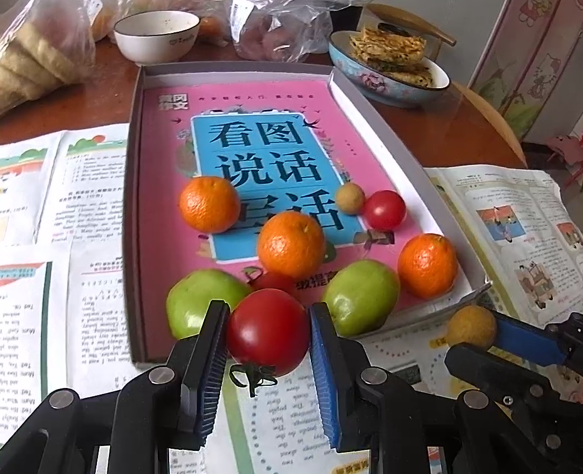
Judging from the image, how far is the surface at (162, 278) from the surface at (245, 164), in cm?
12.1
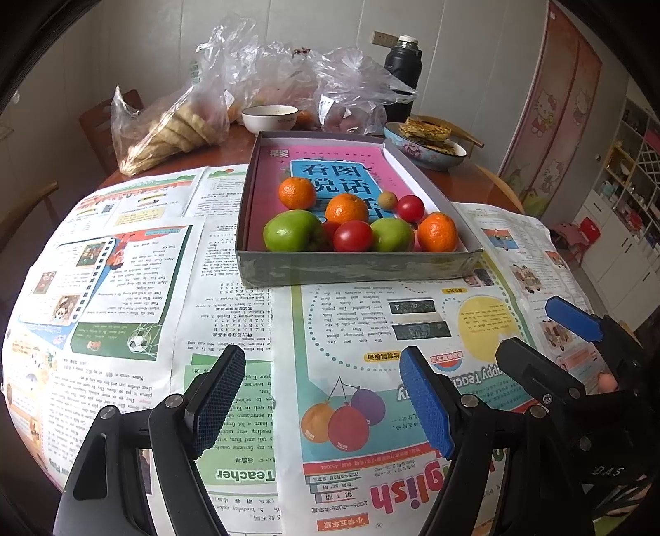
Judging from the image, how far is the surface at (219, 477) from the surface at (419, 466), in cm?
12.4
